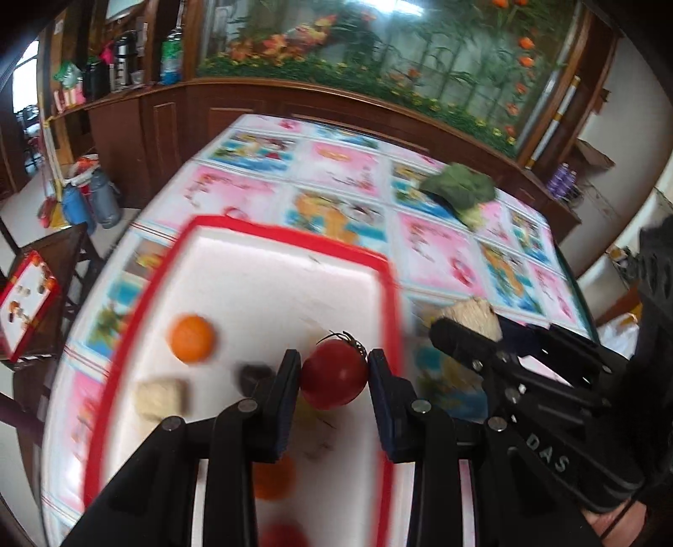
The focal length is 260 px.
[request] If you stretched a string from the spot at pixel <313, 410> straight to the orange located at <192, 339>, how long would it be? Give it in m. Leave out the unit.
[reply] 0.098
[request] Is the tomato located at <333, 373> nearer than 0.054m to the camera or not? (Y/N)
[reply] N
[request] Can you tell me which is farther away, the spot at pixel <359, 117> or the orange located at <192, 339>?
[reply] spot at pixel <359, 117>
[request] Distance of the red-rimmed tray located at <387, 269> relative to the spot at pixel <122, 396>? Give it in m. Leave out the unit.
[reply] 0.247
